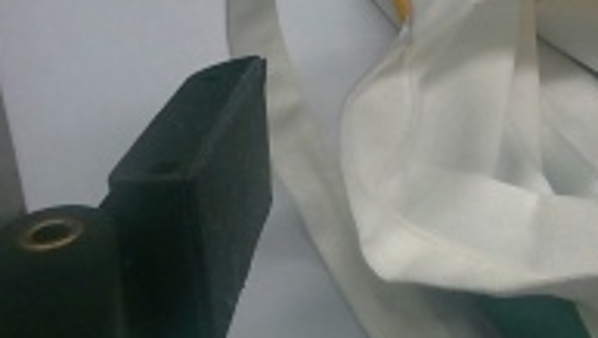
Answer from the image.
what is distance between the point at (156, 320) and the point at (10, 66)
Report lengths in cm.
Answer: About 26.8 cm
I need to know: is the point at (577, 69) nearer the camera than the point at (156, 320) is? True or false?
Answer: False
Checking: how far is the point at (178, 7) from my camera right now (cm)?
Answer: About 34.5 cm
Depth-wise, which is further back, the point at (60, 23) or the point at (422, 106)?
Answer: The point at (60, 23)
